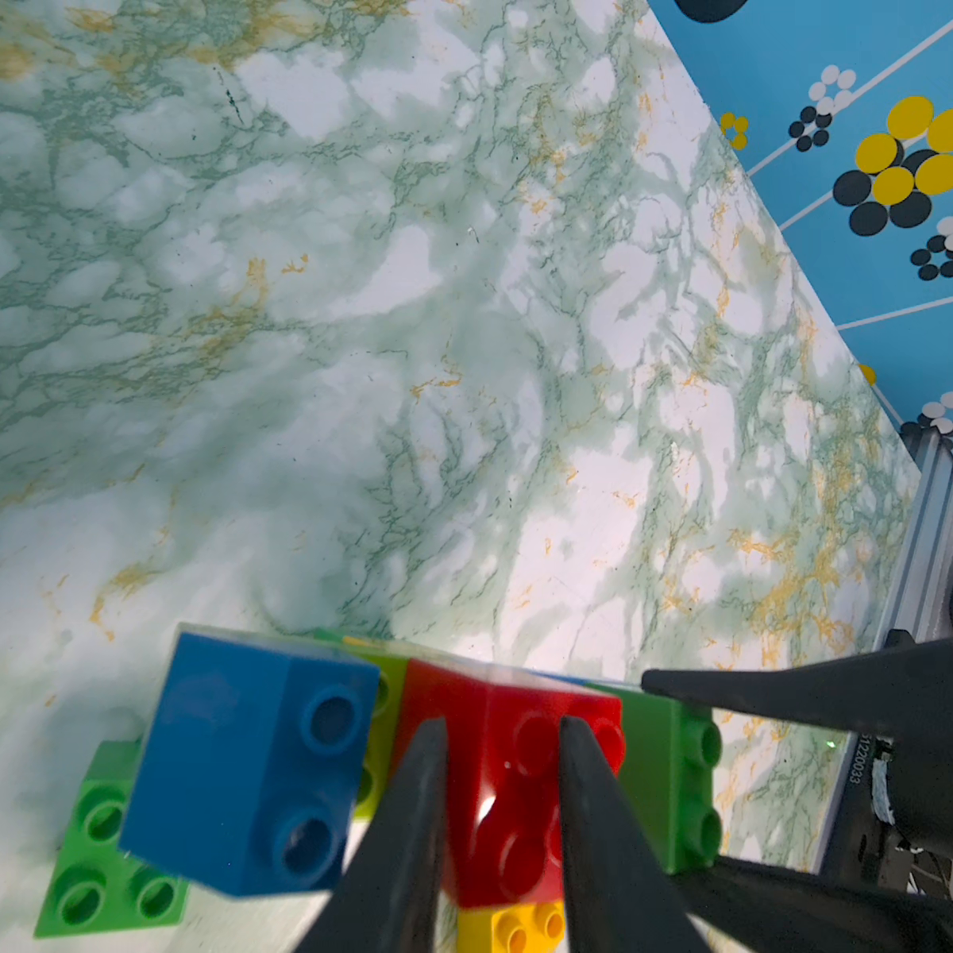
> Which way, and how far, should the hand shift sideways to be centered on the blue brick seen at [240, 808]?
3.7 centimeters left
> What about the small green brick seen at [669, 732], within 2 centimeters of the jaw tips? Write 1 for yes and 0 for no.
0
